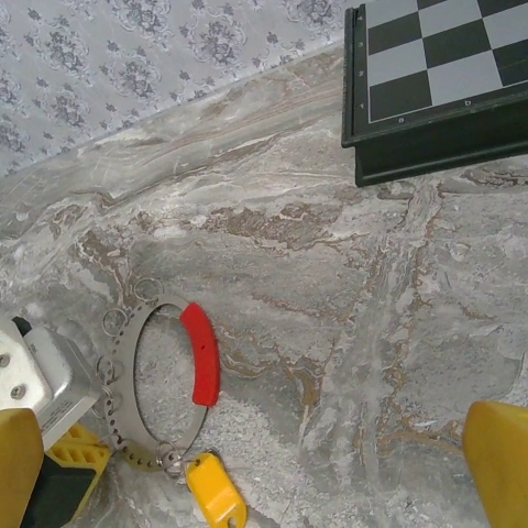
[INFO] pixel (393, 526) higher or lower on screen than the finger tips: Lower
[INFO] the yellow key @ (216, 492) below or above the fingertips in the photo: Below
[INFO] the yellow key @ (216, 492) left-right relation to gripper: Left
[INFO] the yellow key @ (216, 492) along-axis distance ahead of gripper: 90 millimetres
